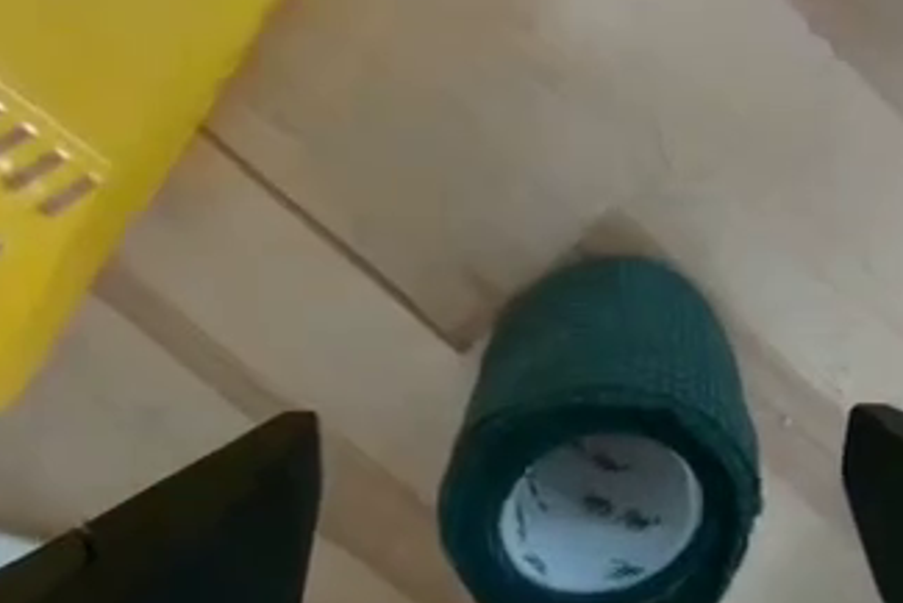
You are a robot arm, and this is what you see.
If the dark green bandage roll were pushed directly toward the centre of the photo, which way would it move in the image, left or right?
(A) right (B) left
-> B
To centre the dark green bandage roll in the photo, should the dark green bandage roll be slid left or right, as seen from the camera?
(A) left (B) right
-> A
